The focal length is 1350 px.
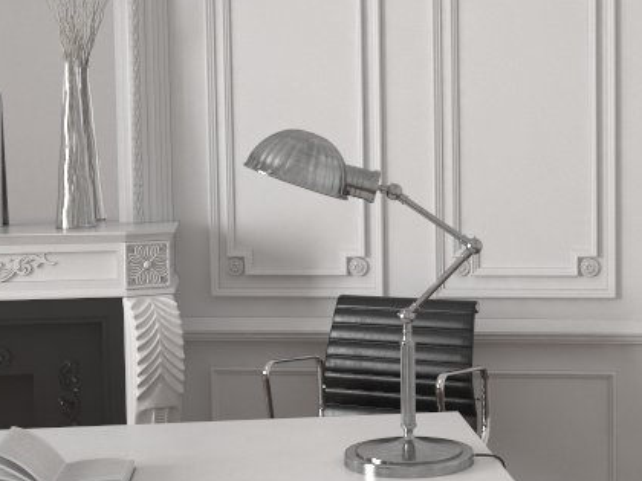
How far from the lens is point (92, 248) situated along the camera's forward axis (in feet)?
13.6

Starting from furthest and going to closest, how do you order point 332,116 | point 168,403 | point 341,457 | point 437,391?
point 332,116
point 168,403
point 437,391
point 341,457

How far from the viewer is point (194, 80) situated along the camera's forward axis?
4.53 m

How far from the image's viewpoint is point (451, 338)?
13.2 feet

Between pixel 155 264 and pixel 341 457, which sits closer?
pixel 341 457

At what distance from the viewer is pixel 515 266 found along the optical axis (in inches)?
172

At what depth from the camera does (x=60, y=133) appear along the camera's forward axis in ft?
14.8

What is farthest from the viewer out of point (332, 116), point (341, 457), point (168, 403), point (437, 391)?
point (332, 116)

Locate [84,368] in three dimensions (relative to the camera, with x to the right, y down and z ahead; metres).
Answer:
(-0.74, 0.40, 4.31)

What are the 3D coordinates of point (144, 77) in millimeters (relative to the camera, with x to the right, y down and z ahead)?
(-580, -539, 4486)

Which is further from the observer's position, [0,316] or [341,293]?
[341,293]

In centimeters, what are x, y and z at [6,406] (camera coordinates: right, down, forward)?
(-104, 55, 455)

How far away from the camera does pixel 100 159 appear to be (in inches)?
177

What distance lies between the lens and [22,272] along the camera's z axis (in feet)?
13.6

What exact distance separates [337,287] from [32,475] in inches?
78.9

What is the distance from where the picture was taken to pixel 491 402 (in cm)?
441

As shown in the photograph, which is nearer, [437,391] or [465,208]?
[437,391]

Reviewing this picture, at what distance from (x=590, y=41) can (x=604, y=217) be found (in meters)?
0.56

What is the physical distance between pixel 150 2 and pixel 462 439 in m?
2.11

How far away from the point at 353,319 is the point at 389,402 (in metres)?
0.28

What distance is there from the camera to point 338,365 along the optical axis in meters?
4.19

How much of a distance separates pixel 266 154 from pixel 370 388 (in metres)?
1.60

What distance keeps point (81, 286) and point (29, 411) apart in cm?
63
